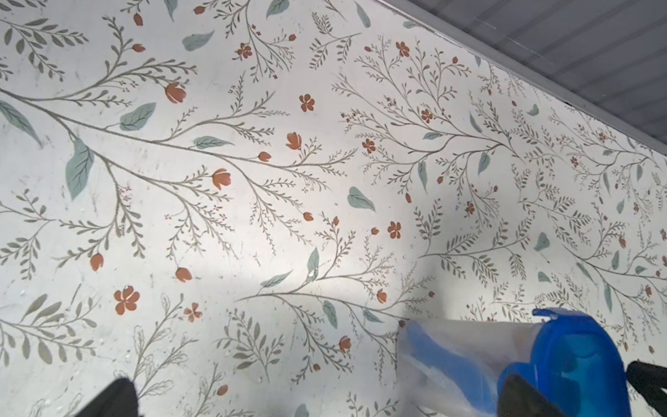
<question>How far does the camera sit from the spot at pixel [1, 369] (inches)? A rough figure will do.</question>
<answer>9 inches.</answer>
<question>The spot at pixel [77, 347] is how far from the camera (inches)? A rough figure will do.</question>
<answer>9 inches.</answer>
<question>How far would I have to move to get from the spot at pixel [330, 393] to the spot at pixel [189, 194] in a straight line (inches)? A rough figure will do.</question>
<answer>7 inches.</answer>
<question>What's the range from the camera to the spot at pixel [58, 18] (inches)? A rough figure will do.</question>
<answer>10 inches.</answer>
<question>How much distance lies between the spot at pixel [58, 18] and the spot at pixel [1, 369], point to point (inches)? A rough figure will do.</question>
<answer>9 inches.</answer>
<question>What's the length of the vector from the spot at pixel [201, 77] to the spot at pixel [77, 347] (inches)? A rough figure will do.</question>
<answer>8 inches.</answer>
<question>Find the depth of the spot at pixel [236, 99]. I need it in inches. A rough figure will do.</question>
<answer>12 inches.</answer>
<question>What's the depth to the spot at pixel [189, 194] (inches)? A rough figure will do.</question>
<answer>11 inches.</answer>
